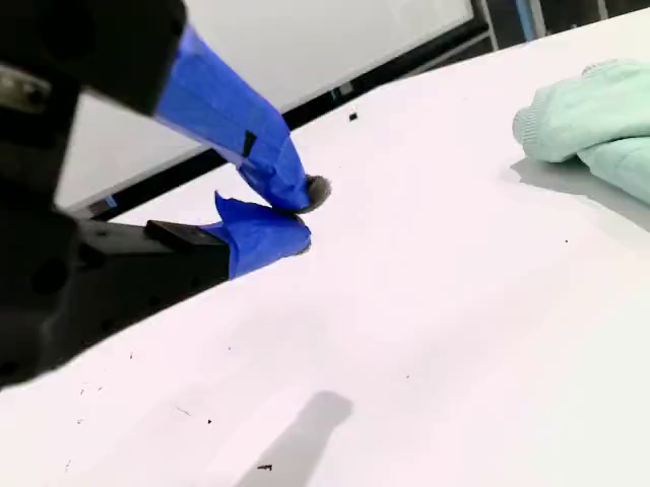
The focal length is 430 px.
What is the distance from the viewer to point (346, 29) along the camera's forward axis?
0.94m

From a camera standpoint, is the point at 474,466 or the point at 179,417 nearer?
the point at 474,466

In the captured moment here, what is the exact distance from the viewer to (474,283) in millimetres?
153

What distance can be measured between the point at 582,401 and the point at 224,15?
0.93 meters

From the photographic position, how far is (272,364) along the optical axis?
0.531ft

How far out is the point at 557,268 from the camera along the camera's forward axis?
142 mm

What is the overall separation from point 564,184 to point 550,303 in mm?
88

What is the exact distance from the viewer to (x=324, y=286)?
0.666ft

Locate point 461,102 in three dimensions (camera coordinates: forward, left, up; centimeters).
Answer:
(47.1, -12.2, 15.5)

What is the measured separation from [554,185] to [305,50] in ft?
2.74

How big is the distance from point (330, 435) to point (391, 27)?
104.0cm

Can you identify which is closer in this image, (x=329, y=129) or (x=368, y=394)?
(x=368, y=394)

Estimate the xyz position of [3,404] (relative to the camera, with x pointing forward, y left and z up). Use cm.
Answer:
(24.1, 18.4, -10.0)

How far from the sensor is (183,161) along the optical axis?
2.791ft

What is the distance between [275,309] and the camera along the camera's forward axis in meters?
0.20

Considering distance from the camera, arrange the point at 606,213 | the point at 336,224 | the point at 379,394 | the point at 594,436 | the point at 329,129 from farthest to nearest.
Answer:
1. the point at 329,129
2. the point at 336,224
3. the point at 606,213
4. the point at 379,394
5. the point at 594,436

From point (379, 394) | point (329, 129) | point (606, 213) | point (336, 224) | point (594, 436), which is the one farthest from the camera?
point (329, 129)

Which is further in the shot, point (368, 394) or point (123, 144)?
point (123, 144)

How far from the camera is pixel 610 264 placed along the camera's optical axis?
0.13 meters

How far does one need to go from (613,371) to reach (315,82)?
0.93 metres

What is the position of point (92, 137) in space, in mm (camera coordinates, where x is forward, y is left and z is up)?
(773, 441, 186)

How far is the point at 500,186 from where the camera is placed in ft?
0.73

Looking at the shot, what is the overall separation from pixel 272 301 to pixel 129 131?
0.72 meters
